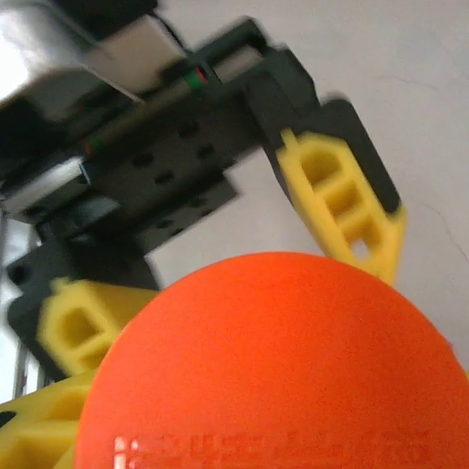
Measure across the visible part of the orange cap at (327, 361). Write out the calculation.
Real size: about 5.3 cm
Opposite edges: (104, 361), (455, 361)
Size in the image = 455 - 104 = 351 px
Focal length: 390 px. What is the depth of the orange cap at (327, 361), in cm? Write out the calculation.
Depth = focal length * real size / size in the image = 390 * 5.3 / 351 = 5.9 cm
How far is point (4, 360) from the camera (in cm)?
33.8
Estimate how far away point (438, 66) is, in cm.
56.8
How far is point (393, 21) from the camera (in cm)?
60.5
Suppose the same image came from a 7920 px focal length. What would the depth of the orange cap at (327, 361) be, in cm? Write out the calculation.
Depth = focal length * real size / size in the image = 7920 * 5.3 / 351 = 119.6 cm
